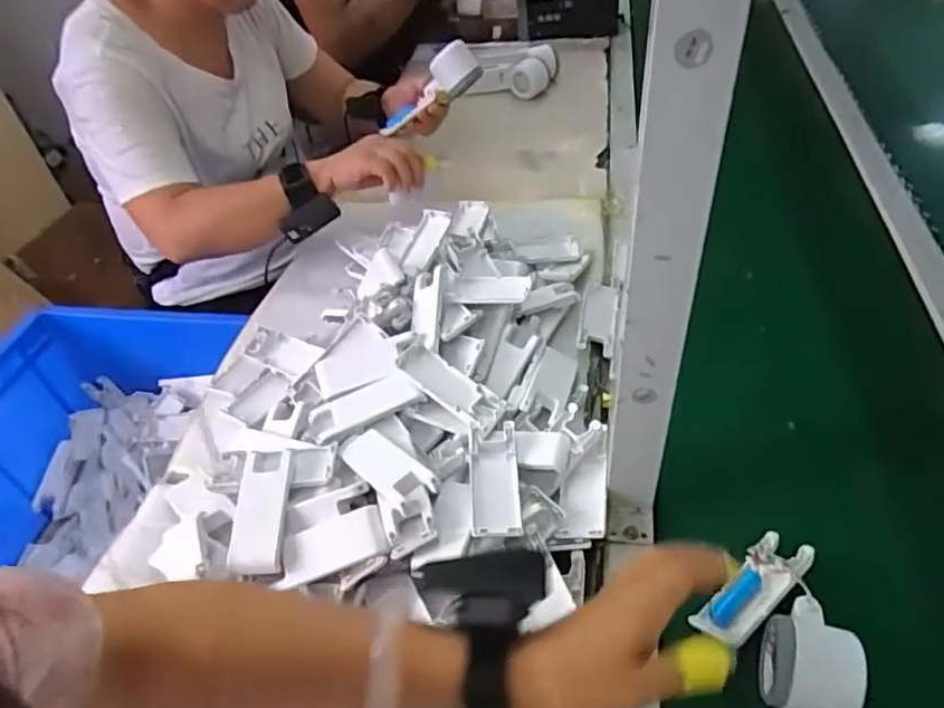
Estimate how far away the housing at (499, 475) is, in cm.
53.9
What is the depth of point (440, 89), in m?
0.875
